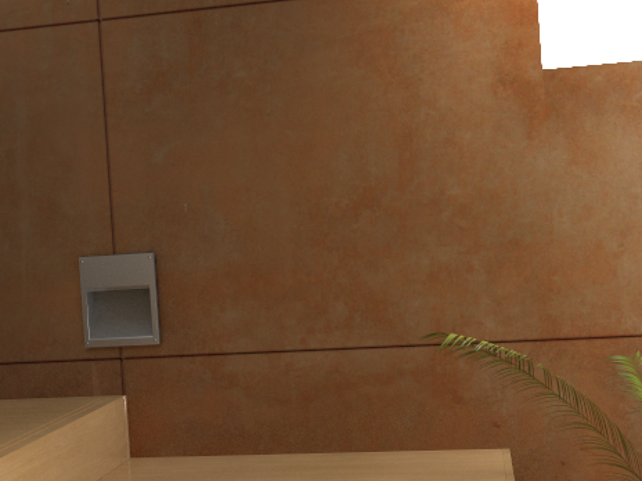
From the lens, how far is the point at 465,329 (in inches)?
132

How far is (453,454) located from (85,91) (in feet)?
4.70

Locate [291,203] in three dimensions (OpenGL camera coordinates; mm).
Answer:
(-83, 101, -3403)

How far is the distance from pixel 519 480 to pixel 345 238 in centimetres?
79

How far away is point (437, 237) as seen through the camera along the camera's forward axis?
336cm

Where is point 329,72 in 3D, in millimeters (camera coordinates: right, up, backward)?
(23, 461, -3387)

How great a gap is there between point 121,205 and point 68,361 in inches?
18.8

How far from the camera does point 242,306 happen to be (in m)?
3.43

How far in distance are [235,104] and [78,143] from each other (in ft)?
1.55

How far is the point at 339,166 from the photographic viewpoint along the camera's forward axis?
339 centimetres

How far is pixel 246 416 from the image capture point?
135 inches

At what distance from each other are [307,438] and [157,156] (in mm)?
894

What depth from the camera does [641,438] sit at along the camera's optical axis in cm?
330

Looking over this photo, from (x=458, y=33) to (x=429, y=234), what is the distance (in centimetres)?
54

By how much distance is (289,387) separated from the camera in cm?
341

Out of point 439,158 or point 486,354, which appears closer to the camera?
point 486,354

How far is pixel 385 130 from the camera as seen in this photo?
3.37 m

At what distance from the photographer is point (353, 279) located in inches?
133

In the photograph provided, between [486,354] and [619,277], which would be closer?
[486,354]

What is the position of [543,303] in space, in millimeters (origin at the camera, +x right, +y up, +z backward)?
(582, -166, -3328)
